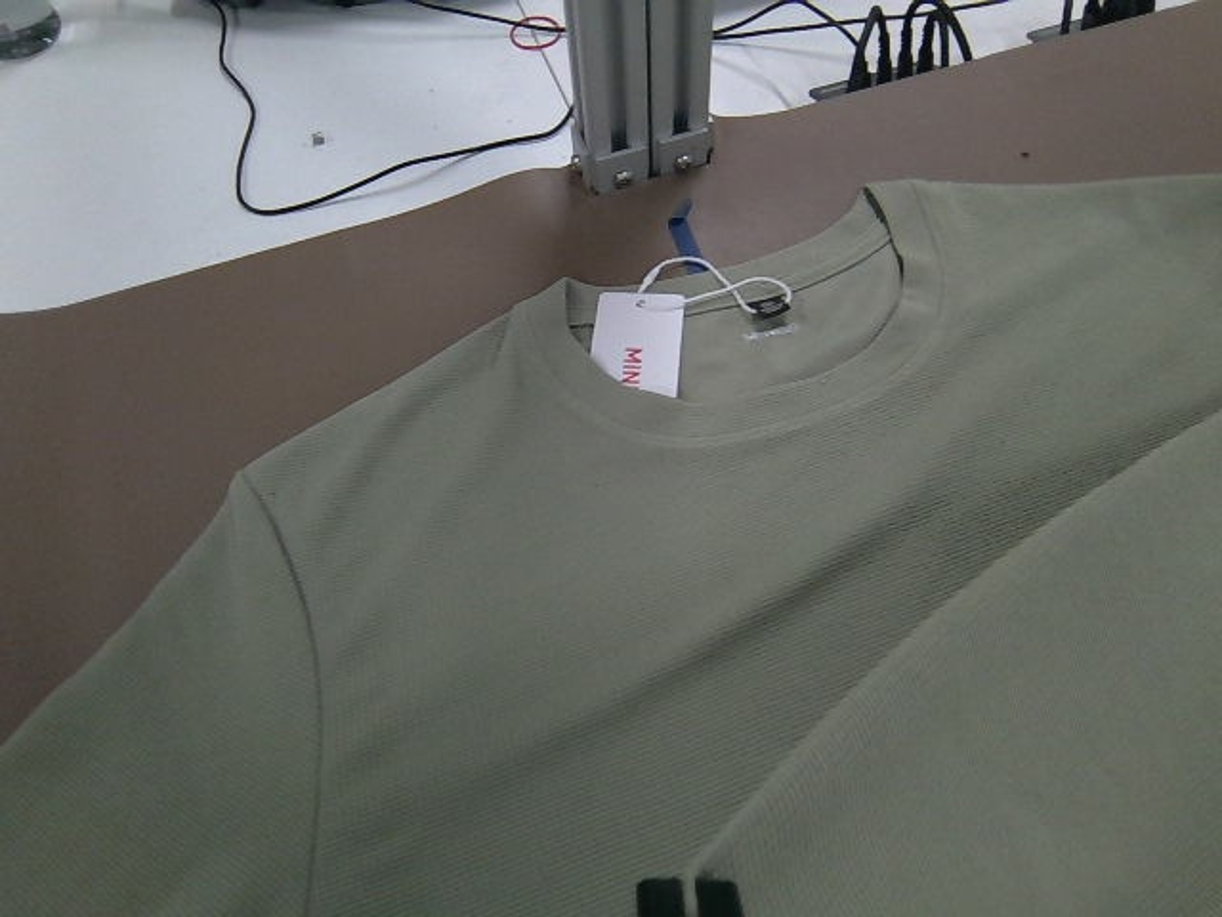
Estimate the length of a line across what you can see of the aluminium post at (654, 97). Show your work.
Real size ≈ 6.6 cm
Edge pixels: (573, 97), (709, 97)
Size in pixels = 709 − 573 = 136 px
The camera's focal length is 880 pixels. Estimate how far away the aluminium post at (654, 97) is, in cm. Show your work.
Distance from the camera = focal length × real size ÷ size in pixels = 880 × 6.6 ÷ 136 = 42.7 cm
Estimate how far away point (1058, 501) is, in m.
0.351
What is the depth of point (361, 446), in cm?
38.1
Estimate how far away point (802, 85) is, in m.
0.652
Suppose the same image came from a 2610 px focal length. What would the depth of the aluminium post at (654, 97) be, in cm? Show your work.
Distance from the camera = focal length × real size ÷ size in pixels = 2610 × 6.6 ÷ 136 = 126.7 cm
